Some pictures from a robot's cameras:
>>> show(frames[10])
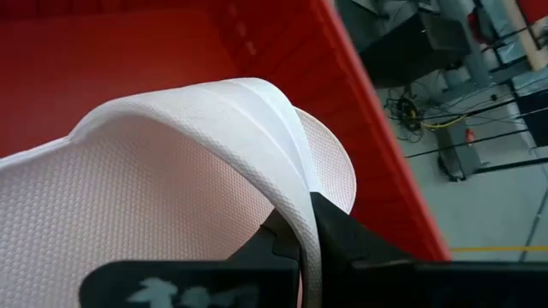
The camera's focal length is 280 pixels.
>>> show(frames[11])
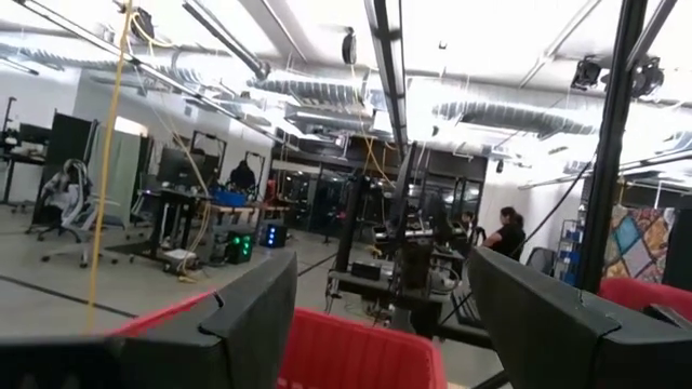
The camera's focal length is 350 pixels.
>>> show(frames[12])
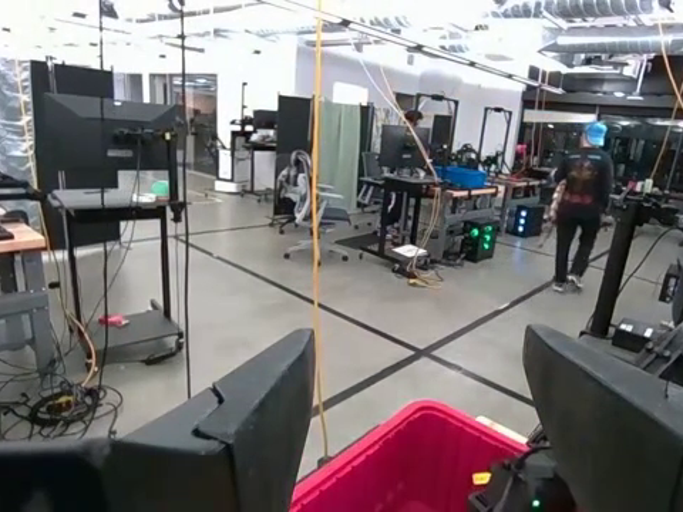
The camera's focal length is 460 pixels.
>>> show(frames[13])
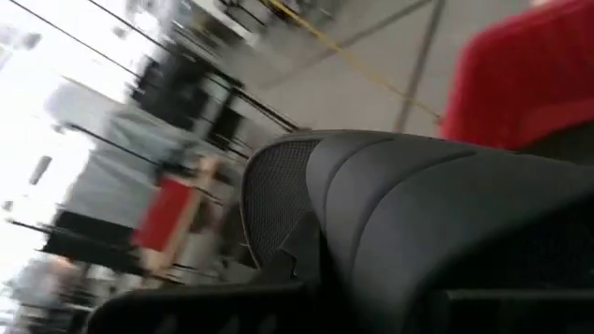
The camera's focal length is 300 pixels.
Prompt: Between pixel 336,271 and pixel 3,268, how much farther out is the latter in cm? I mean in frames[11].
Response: Approx. 165.4 cm

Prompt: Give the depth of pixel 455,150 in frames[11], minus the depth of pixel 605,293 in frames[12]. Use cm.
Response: 451.5 cm

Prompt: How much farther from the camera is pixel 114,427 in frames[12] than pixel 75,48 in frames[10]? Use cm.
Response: 186.5 cm

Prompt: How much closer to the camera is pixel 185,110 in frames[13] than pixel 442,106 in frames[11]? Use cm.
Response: 217.7 cm

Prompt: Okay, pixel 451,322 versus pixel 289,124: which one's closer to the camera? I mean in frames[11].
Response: Pixel 451,322

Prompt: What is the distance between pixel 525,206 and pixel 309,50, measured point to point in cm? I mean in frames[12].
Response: Approx. 338.6 cm

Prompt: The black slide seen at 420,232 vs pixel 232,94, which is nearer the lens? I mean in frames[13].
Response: The black slide seen at 420,232

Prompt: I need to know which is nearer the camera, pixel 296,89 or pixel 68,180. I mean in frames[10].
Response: Pixel 68,180

